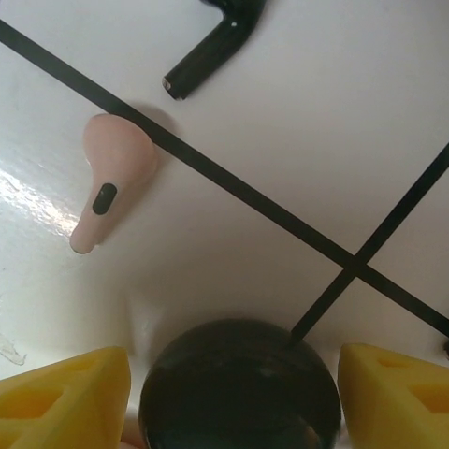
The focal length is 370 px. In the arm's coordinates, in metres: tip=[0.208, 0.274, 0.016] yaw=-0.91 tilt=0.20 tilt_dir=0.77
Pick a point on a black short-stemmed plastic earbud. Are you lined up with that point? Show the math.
Black short-stemmed plastic earbud: pixel (224, 41)
Spot straight below the gripper: (233, 364)
Offset right in the picture ≈ -0.001 m
Offset up in the picture ≈ 0.074 m
Picture right, in the arm's axes = (cos(yaw), sin(yaw)) = (cos(-0.91), sin(-0.91)) = (0.614, -0.790)
Picture up, in the arm's axes = (-sin(yaw), cos(yaw)) = (0.790, 0.614)
Move = offset right · picture right + offset up · picture up = -0.001 · (0.614, -0.790) + 0.074 · (0.790, 0.614) = (0.058, 0.046) m
New position = tip + move = (0.208, 0.274) + (0.058, 0.046) = (0.266, 0.320) m
Distance to move = √(0.058² + 0.046²) = 0.074 m
Lined up (within 0.02 m)? 0.074 ≥ 0.02, so no
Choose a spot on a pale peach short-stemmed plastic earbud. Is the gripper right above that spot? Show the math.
Pale peach short-stemmed plastic earbud: pixel (120, 152)
Spot straight below the gripper: (233, 364)
Offset right in the picture ≈ -0.022 m
Offset up in the picture ≈ 0.054 m
Picture right, in the arm's axes = (cos(yaw), sin(yaw)) = (cos(-0.91), sin(-0.91)) = (0.614, -0.790)
Picture up, in the arm's axes = (-sin(yaw), cos(yaw)) = (0.790, 0.614)
Move = offset right · picture right + offset up · picture up = -0.022 · (0.614, -0.790) + 0.054 · (0.790, 0.614) = (0.029, 0.051) m
New position = tip + move = (0.208, 0.274) + (0.029, 0.051) = (0.237, 0.325) m
Distance to move = √(0.029² + 0.051²) = 0.059 m
Lined up (within 0.02 m)? 0.059 ≥ 0.02, so no
